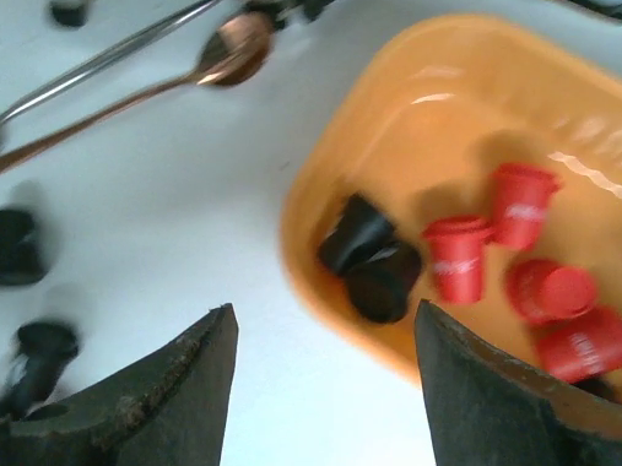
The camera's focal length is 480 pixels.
Q: Measure longest side of the cup at (524,187). Give it in mm.
A: The longest measurement of the cup at (524,187) is around 43 millimetres.
Q: How wide is the cup at (524,187) from the gripper's point of view (mm)?
A: The cup at (524,187) measures 27 millimetres across.
Q: Estimate the camera's range to the cup at (524,187). Give it in mm.
A: The distance between the camera and the cup at (524,187) comes out to 246 millimetres.
